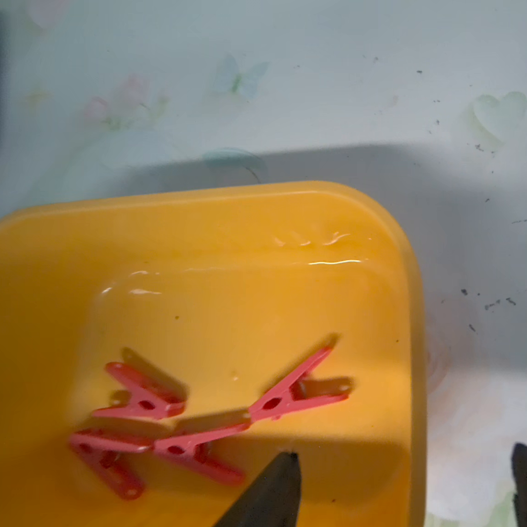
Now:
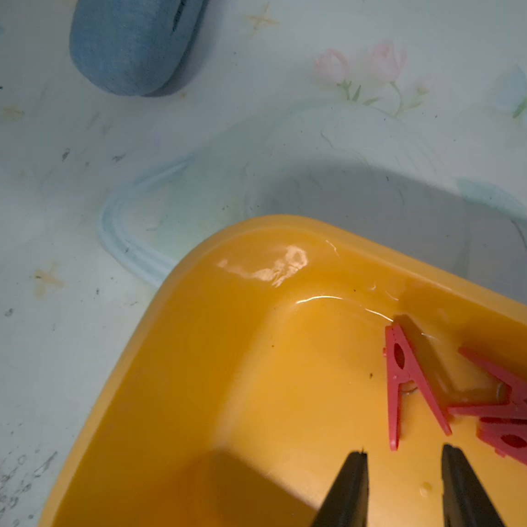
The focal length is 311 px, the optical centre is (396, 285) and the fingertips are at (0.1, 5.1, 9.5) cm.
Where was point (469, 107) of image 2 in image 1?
[200, 98]
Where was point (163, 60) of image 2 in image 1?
out of view
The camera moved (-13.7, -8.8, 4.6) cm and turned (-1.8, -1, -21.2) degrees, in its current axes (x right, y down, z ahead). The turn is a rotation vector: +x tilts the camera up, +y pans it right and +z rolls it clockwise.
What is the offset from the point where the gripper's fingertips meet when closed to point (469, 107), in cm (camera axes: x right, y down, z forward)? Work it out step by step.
Same point in image 1: (200, 98)
Lens distortion: small
With the camera's turn undone = (200, 98) rotated by (1.8, 1, 21.2) degrees = (286, 28)
Shift in x = 286 - 469 = -183 px
Pixels from centre = 286 - 396 = -110 px
Depth = (focal length × move right - pixels from centre × move ahead) / shift = (311 × (-13.7) - (-110) × 4.6) / (-183) = (-4260.7 - (-506)) / (-183) = -3754.7 / (-183) = 20.5 cm
Right of the camera ≈ 4.8 cm
Down from the camera ≈ -11.0 cm
From the fingertips = (right, down, depth) - fingertips = (4.8, -11.0, 20.5) - (0.1, 5.1, 9.5) = (4.7, -16.1, 11.0) cm
Between the fingers? no
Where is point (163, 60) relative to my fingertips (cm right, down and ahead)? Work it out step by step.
Same point in image 1: out of view, so can't triangulate
Depth by eye ≈ 20.4 cm
Right of the camera ≈ -15.4 cm
Down from the camera ≈ -13.8 cm
From the fingertips = (right, down, depth) - fingertips = (-15.4, -13.8, 20.4) - (0.1, 5.1, 9.5) = (-15.5, -18.9, 10.9) cm
Between the fingers? no
